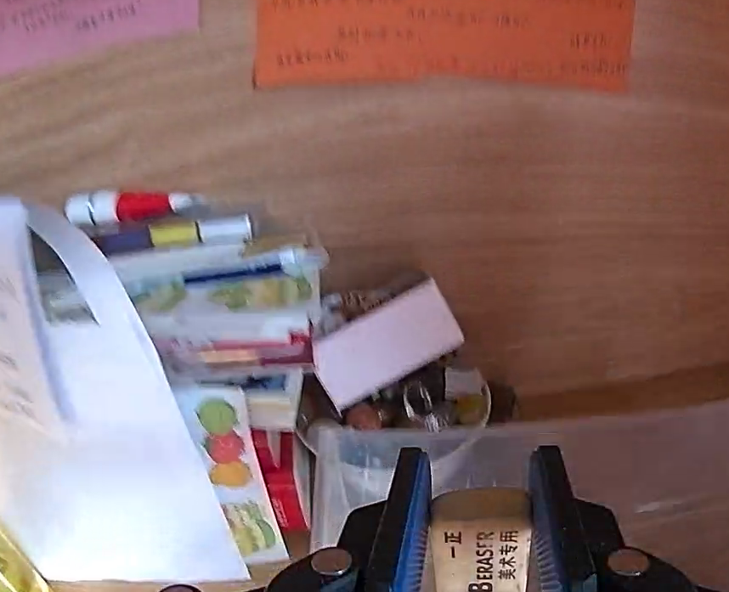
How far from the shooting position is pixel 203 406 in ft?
0.684

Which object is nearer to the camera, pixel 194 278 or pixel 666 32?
pixel 194 278

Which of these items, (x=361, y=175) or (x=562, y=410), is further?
(x=562, y=410)

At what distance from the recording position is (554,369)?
0.347 metres

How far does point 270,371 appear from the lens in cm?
20.8

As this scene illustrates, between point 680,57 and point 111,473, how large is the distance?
1.226 ft

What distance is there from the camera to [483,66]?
25.6 centimetres

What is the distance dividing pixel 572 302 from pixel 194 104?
262mm

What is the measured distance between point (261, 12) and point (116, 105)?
0.299 feet

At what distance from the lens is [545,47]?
25.1 cm

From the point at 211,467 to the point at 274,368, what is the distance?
0.059 m

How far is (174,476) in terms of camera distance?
204mm

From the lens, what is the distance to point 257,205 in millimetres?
285

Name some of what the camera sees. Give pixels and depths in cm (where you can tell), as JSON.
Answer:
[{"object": "orange note", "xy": [443, 31], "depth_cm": 24.6}, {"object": "white printed sheet", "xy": [16, 369]}, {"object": "whitish eraser", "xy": [483, 560], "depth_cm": 10.8}]

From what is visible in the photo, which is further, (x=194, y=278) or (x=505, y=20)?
(x=505, y=20)

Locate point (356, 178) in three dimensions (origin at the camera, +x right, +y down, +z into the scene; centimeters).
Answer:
(-0.6, -6.4, 28.2)

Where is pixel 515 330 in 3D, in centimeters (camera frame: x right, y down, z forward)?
(9.8, 2.2, 33.1)

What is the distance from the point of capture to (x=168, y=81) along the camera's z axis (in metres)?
0.249
